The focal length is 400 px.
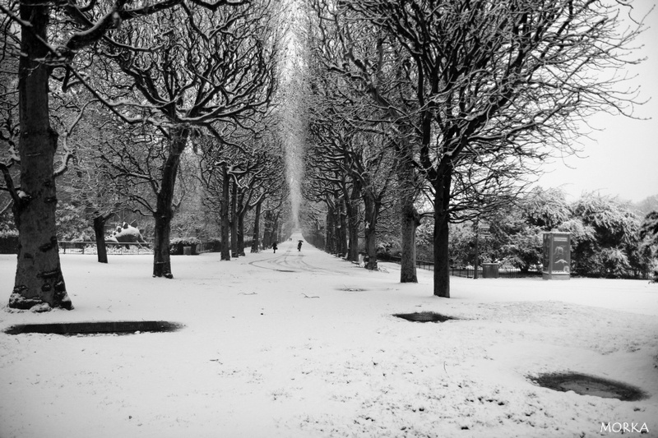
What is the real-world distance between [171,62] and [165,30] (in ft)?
8.51

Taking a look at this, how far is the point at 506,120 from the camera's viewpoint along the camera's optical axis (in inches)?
447

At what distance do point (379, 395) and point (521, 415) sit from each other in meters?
1.52

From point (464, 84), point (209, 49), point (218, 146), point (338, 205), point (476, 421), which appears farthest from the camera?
point (338, 205)

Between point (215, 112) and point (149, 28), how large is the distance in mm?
4579

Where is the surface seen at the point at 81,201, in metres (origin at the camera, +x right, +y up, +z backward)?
(-15.62, 1.09, -24.97)

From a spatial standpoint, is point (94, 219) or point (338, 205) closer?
point (94, 219)

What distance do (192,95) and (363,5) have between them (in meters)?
13.8

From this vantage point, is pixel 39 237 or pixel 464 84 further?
pixel 464 84

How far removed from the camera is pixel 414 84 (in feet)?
56.2

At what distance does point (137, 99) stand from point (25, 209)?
1184 centimetres

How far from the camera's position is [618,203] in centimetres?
2620

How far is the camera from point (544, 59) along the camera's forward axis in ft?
33.1

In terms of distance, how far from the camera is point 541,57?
1065 centimetres

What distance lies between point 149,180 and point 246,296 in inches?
367

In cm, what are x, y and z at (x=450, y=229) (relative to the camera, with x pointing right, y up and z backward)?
(916, -81, -2983)

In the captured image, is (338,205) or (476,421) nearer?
(476,421)

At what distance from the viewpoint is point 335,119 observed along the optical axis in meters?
19.6

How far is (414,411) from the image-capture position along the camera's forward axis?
14.1 feet

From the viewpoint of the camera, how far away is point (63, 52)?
761 centimetres

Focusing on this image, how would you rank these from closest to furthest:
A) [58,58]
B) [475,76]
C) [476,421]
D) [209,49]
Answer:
[476,421] < [58,58] < [475,76] < [209,49]

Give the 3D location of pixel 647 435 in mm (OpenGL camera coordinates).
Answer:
(3067, -2081, -3803)

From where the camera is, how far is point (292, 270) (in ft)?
75.9
